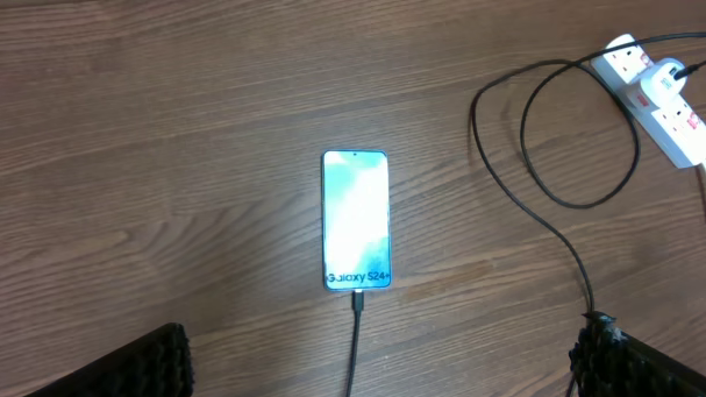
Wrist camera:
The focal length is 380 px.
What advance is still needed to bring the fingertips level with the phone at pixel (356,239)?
Close to 29.8 cm.

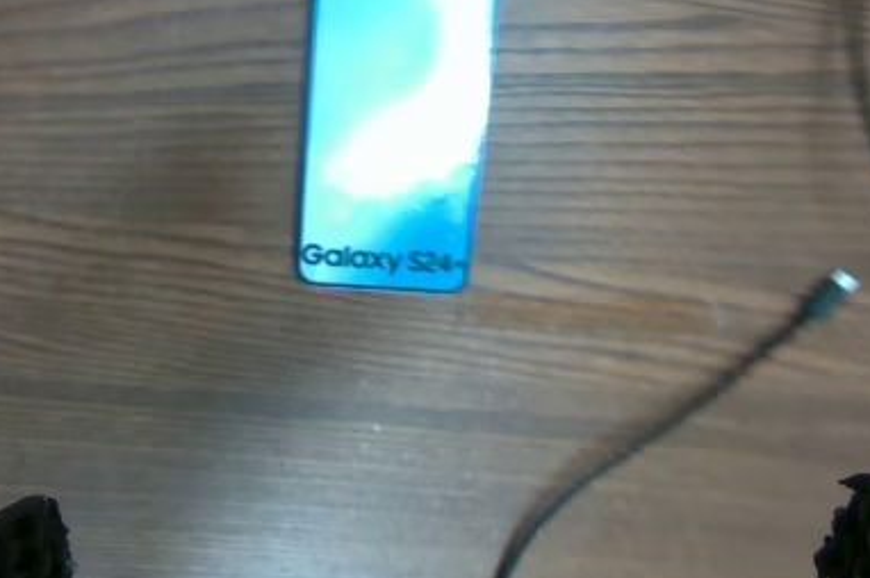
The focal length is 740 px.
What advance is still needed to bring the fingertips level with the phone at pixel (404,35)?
Close to 24.6 cm.

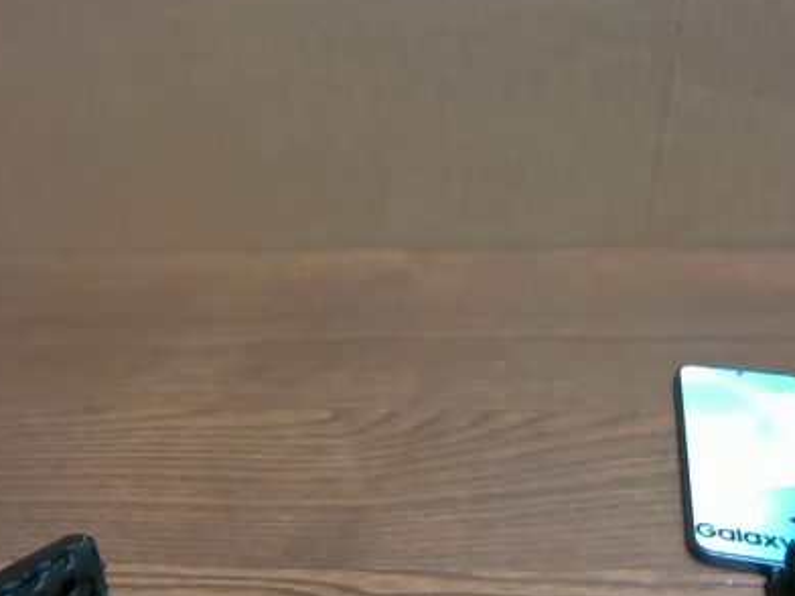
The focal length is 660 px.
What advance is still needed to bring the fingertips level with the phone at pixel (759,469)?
Close to 20.3 cm.

